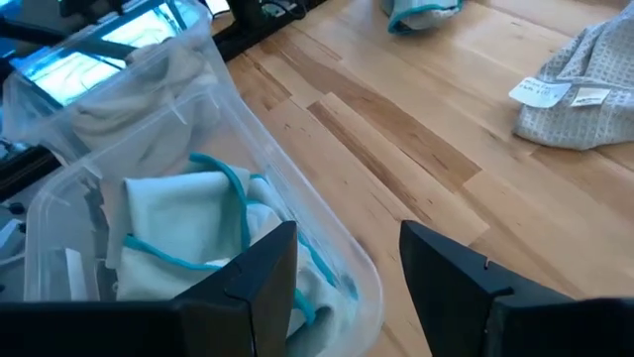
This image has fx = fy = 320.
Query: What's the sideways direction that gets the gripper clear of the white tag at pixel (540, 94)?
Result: Left.
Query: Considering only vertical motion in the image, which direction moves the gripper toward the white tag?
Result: Up.
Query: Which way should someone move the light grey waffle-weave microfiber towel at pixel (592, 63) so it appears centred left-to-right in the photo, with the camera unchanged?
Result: Left.
